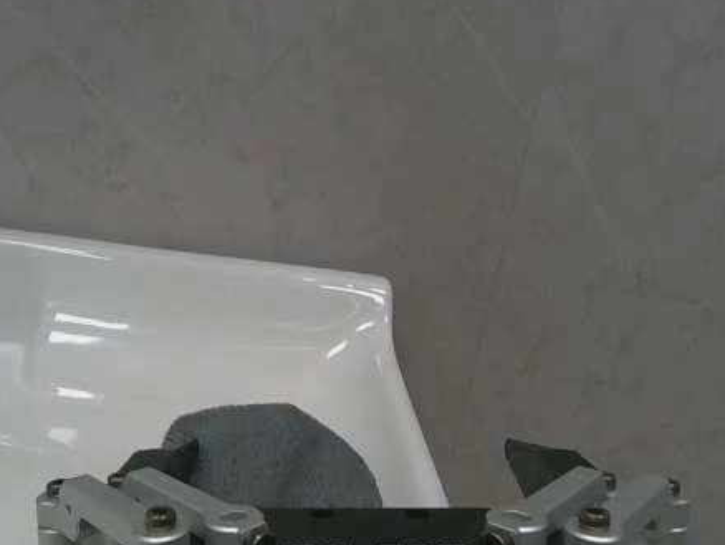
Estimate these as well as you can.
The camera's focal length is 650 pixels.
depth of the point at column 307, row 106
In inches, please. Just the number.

16.3

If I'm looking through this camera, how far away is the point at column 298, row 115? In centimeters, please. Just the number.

41.4

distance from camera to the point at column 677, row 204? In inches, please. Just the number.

18.3

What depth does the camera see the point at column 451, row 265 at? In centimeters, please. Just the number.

45.8

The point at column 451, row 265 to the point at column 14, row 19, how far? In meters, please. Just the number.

0.316

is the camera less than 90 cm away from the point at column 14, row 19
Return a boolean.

true

